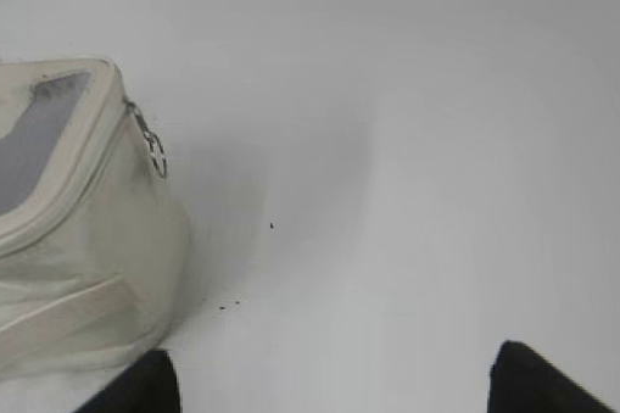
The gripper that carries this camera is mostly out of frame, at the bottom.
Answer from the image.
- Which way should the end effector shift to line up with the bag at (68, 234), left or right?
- left
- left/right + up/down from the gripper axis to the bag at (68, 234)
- 4.9 in to the left / 1.2 in down
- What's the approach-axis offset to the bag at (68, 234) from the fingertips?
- approx. 6.8 in
